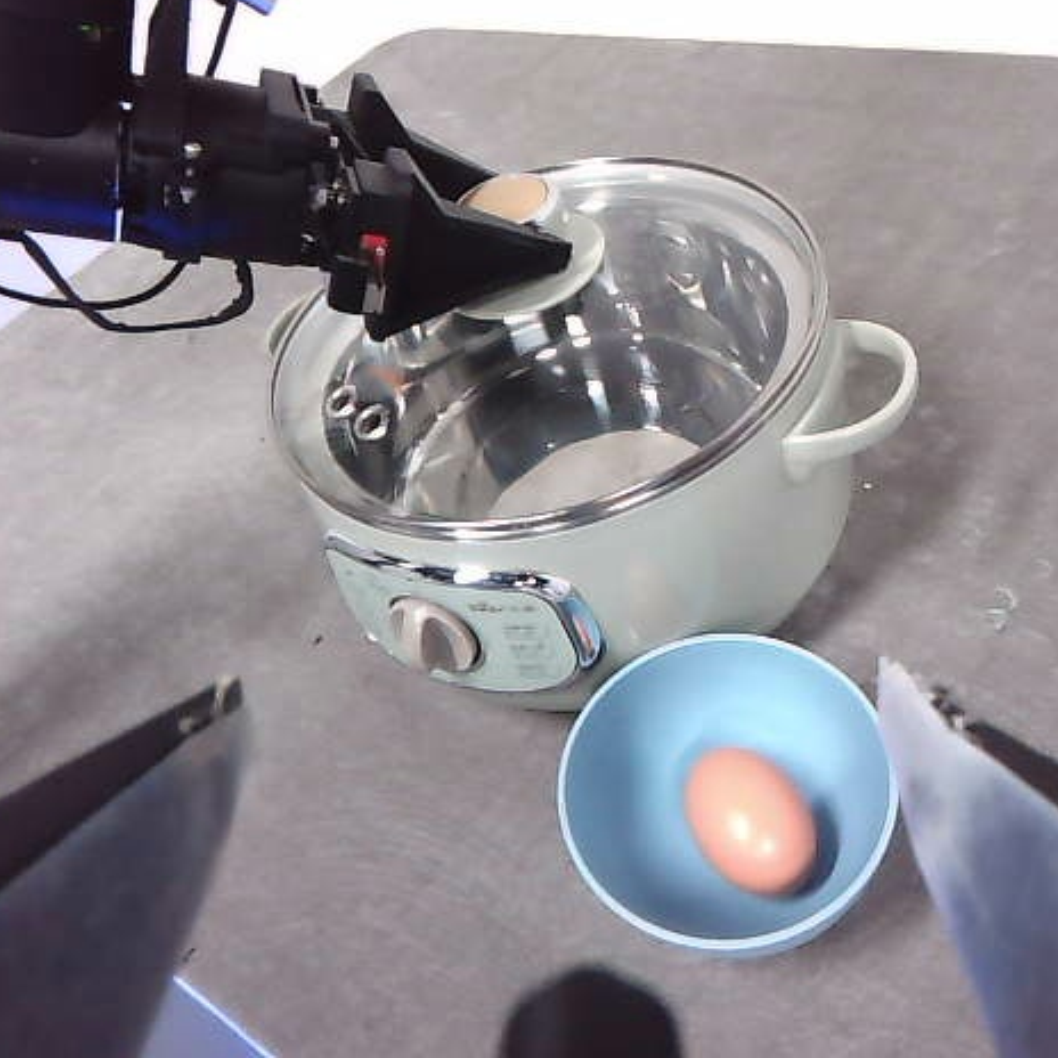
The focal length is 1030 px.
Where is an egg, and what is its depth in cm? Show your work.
Position in the image: (749, 817)
Edges: (694, 764), (807, 877)
Size in the image = √((807 − 694)² + (877 − 764)²) = 160 px
Real size ≈ 5.5 cm
Distance = focal length × real size / size in the image = 1030 × 5.5 / 160 = 35.4 cm
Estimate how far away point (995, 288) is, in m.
0.580
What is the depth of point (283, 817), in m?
0.461
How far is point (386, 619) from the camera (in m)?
0.408
